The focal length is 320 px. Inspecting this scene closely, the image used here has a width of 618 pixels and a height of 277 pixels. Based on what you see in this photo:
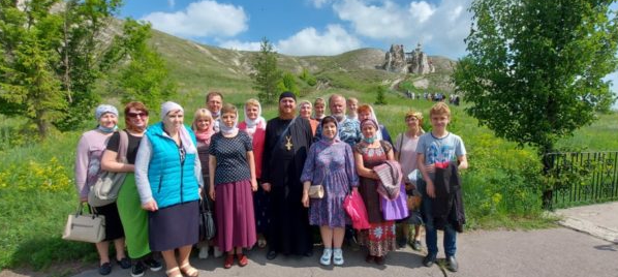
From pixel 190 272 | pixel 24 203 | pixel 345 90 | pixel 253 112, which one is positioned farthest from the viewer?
pixel 345 90

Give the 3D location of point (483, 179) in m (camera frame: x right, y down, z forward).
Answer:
(3.45, 0.81, 6.19)

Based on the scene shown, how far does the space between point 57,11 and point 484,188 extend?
1660cm

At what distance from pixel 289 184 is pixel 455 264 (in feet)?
6.90

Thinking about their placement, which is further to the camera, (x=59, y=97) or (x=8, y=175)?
(x=59, y=97)

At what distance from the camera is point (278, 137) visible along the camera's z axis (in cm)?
392

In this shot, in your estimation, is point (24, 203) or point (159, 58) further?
point (159, 58)

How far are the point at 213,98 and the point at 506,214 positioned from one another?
16.3 feet

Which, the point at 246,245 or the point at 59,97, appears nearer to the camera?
the point at 246,245

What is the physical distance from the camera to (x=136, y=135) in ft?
11.1

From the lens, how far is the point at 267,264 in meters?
3.74

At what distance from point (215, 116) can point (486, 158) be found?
5.88 metres

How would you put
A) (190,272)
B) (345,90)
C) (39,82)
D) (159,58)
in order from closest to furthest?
(190,272), (39,82), (159,58), (345,90)

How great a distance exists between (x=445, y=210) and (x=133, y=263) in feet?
11.6

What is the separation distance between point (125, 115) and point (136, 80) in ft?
40.6

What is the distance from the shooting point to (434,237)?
3.65 metres

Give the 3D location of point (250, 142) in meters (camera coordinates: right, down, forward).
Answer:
(-0.69, 0.04, 3.74)

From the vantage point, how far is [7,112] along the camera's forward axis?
11.5 metres

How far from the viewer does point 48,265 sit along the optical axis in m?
3.74

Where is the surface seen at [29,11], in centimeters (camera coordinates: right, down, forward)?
(-1010, -457, 1167)

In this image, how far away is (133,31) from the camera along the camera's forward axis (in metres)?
13.6

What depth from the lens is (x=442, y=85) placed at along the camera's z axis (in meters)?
73.8

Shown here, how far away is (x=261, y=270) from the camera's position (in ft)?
11.8
